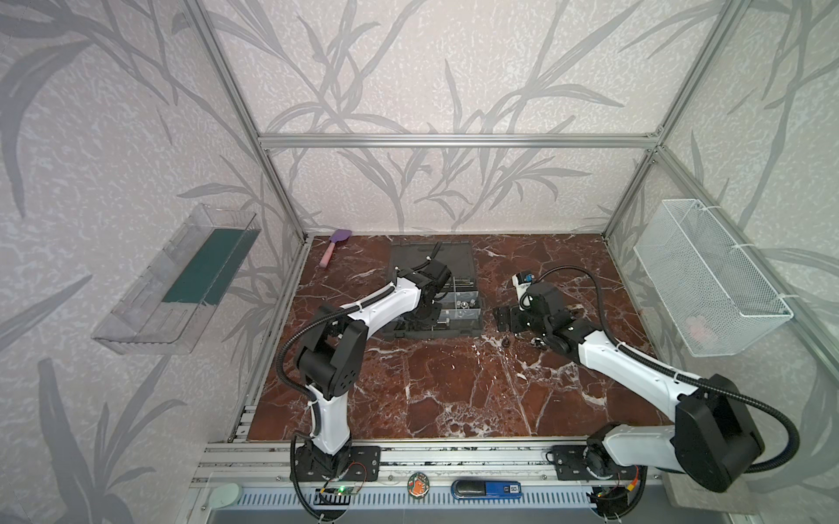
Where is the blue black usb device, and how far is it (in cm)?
(465, 488), 67.3 cm
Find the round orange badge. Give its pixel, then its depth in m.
(419, 483), 0.722 m
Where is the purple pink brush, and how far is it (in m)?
(341, 234), 1.255 m
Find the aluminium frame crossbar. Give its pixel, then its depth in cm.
(597, 141), 96.4 cm
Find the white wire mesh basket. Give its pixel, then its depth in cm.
(727, 313), 62.1 cm
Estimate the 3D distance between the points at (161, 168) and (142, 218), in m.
0.117
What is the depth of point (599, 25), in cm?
77.1
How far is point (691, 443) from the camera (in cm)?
43.2
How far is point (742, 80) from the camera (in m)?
0.730
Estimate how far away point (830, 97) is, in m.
0.569
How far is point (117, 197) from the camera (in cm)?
56.6
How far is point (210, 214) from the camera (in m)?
0.782
